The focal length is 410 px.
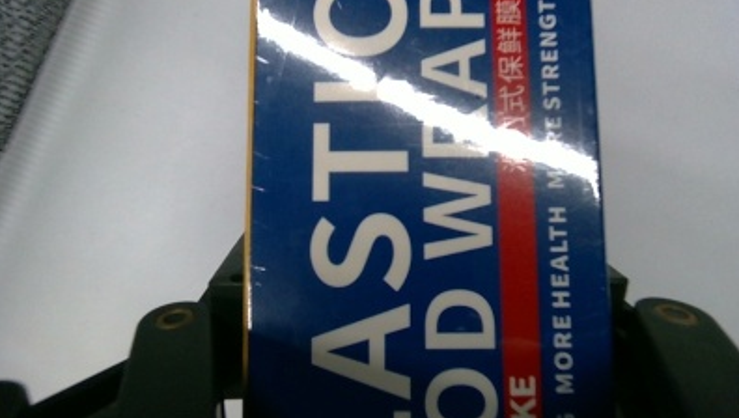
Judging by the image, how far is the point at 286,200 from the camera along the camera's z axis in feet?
0.221

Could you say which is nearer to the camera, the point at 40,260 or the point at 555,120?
the point at 555,120

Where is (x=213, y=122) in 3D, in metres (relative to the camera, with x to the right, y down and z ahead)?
(-0.064, -0.035, 0.164)

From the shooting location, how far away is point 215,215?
161 mm

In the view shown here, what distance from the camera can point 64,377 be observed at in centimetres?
15.8

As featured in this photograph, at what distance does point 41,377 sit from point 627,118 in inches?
9.92

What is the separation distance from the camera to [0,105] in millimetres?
151

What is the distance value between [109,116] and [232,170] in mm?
58

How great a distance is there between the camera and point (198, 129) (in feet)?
0.540

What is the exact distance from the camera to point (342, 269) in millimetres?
65

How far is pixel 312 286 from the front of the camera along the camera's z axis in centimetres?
6.5

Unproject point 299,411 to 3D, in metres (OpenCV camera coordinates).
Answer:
(-0.011, 0.032, 0.063)

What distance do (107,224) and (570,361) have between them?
0.562ft

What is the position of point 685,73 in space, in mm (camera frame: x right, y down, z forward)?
(121, -52, 157)

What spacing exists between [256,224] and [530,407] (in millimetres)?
52

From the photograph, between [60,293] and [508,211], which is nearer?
[508,211]

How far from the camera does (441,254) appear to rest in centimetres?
6.4

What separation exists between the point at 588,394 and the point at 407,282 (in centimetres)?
3.2

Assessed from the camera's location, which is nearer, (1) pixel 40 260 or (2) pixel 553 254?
(2) pixel 553 254

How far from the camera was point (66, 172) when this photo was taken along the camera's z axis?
165 mm

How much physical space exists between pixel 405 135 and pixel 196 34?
0.141 meters
